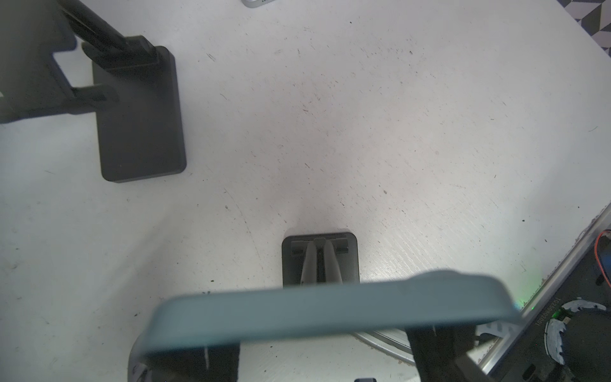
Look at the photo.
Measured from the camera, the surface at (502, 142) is 23.2 centimeters away.
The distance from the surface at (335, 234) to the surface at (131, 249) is 19.9 centimeters.
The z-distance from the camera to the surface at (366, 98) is 22.9 centimeters.
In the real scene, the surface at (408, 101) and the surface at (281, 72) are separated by 14.0 centimeters, point to point.
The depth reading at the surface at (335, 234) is 21.1 centimeters.
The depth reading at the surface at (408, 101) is 23.1 centimeters.
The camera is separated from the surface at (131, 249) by 20.6 centimeters.
